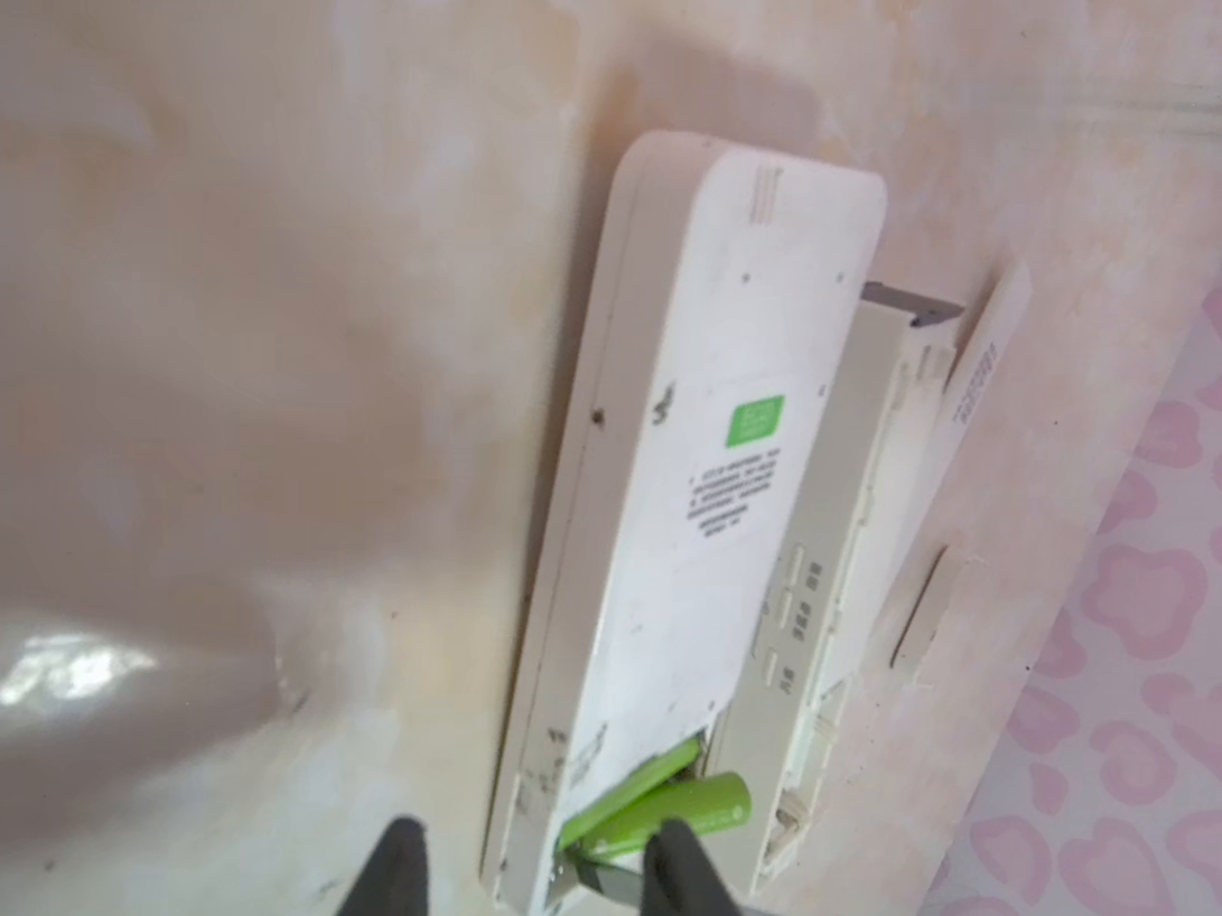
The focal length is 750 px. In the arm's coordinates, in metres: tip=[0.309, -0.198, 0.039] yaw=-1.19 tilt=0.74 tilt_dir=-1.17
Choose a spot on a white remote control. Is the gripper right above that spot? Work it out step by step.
White remote control: pixel (709, 483)
Going straight down, the gripper lands at: (386, 720)
Offset right in the picture ≈ 0.051 m
Offset up in the picture ≈ 0.027 m
Picture right, in the arm's axes = (cos(yaw), sin(yaw)) = (cos(-1.19), sin(-1.19)) = (0.372, -0.928)
Picture up, in the arm's axes = (-sin(yaw), cos(yaw)) = (0.928, 0.372)
Move = offset right · picture right + offset up · picture up = 0.051 · (0.372, -0.928) + 0.027 · (0.928, 0.372) = (0.044, -0.037) m
Target = tip + move = (0.309, -0.198) + (0.044, -0.037) = (0.353, -0.235) m
Length of the move = √(0.044² + (-0.037)²) = 0.057 m
Lined up (within 0.02 m)? 0.057 ≥ 0.02, so no
